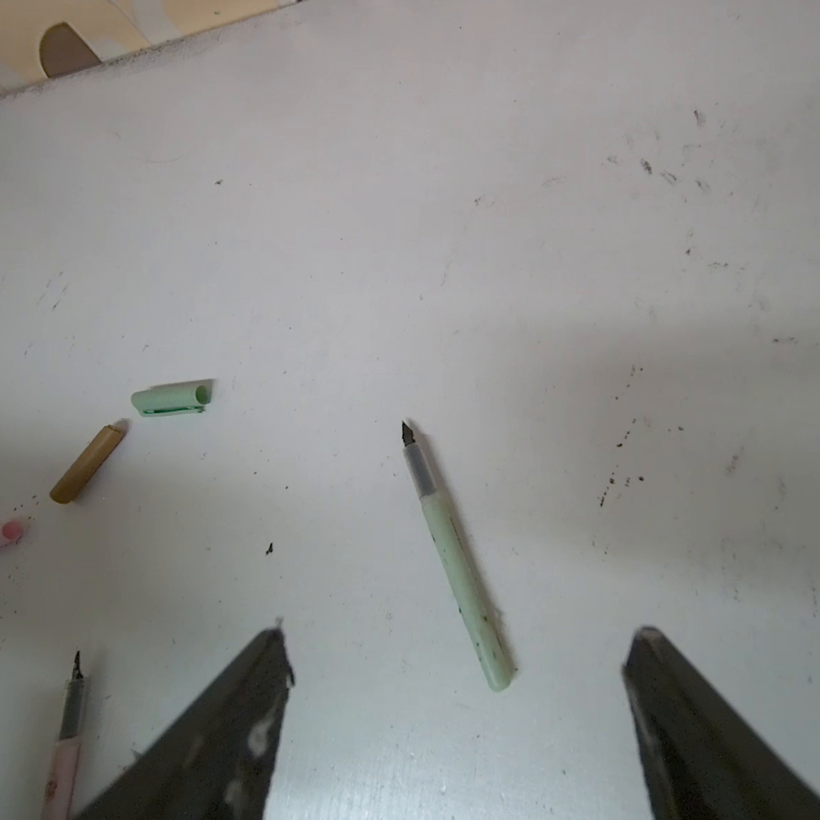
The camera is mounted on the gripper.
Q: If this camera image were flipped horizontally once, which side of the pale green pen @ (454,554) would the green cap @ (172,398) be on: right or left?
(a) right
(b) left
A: a
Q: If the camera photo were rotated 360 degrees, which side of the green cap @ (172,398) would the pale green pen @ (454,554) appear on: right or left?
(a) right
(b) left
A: a
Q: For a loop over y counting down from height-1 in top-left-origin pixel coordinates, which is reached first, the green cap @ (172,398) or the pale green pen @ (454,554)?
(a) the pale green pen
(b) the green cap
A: a
